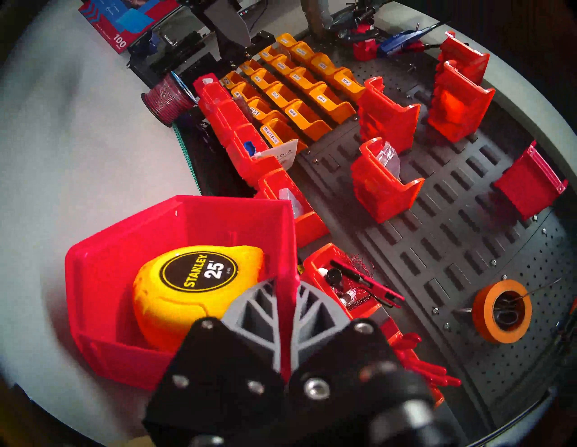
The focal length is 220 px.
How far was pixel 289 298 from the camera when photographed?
0.099 m

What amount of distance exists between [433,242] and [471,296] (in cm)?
12.5

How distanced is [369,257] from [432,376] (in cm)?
24.6

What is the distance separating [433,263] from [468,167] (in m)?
0.230

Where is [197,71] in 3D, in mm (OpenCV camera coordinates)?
(-280, -487, 648)

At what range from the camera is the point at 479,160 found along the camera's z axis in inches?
16.57

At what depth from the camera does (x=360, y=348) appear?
6.2cm

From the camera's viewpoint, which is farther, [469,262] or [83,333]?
[469,262]

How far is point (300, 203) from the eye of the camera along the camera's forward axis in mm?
448

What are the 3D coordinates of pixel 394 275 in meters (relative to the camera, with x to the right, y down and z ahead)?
(0.220, 0.107, 0.420)

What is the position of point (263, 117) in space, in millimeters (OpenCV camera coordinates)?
(-52, -261, 537)

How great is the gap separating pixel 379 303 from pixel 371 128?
1.088ft

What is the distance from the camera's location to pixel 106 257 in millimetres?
106

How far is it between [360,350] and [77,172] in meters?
0.243

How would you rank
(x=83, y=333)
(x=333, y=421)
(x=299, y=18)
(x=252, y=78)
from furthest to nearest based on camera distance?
(x=299, y=18) > (x=252, y=78) > (x=83, y=333) > (x=333, y=421)

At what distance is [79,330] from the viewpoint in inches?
3.24

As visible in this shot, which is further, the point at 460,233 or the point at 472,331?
the point at 460,233

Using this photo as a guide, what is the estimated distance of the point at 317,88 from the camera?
1.711 ft

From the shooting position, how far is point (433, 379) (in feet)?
0.771

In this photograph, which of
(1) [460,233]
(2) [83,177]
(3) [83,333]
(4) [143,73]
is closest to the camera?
(3) [83,333]

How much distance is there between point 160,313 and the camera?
103 mm

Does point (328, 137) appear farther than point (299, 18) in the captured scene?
No

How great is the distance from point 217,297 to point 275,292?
3.2 cm
